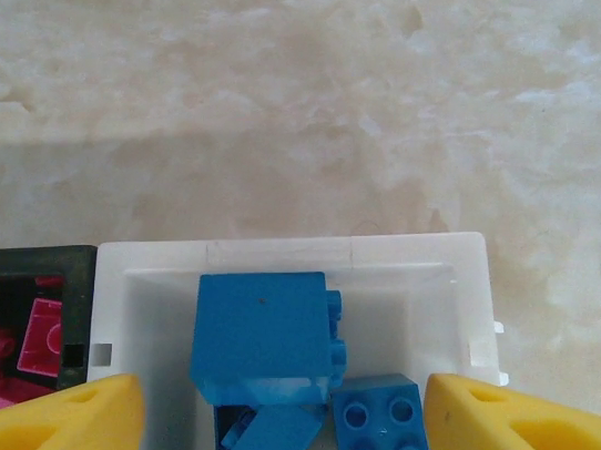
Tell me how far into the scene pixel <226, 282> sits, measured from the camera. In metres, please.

About 0.131 m.

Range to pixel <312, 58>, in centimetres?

About 23.6 cm.

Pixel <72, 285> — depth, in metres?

About 0.135 m.

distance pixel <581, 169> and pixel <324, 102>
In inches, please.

About 5.0 in.

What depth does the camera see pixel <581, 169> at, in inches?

About 8.3 in.

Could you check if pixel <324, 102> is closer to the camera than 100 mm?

No.

